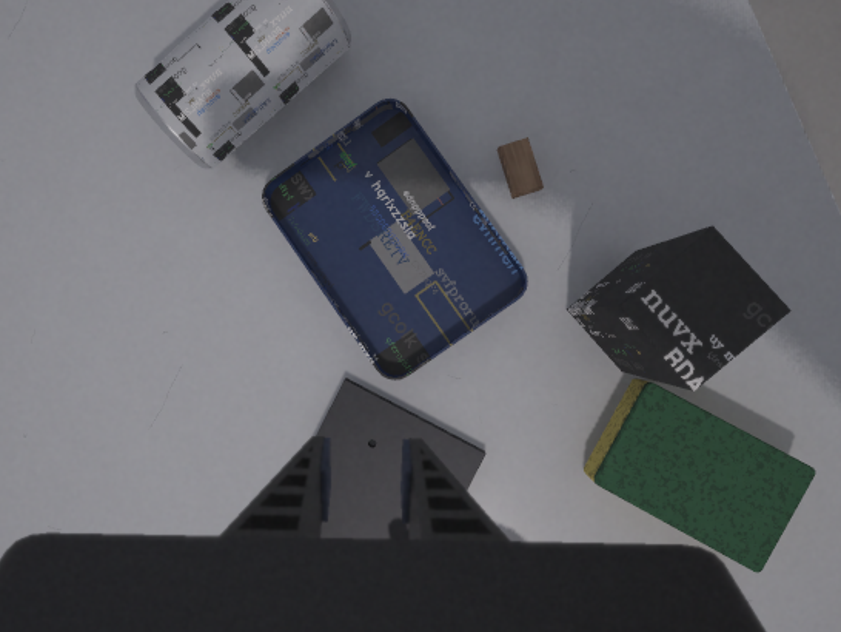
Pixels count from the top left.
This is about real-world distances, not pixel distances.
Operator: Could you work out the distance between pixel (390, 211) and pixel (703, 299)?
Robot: ~195 millimeters.
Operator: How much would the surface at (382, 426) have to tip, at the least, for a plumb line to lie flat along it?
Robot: ~90°.
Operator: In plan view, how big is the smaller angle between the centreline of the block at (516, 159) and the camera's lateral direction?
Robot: ~73°.
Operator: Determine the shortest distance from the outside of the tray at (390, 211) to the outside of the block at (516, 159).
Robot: ~22 millimeters.
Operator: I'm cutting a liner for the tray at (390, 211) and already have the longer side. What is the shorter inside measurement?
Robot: ~106 millimeters.
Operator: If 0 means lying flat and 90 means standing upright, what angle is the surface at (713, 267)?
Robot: ~0°.
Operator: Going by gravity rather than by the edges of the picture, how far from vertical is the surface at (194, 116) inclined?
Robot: ~60°.
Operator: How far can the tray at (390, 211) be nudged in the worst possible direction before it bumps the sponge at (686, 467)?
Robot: ~86 millimeters.
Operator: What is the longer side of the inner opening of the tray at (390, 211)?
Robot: ~147 millimeters.
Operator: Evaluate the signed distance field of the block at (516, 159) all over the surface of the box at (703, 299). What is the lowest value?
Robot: ~67 millimeters.
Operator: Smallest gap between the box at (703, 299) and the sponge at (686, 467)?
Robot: ~7 millimeters.
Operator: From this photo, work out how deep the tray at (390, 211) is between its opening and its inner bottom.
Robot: ~16 millimeters.
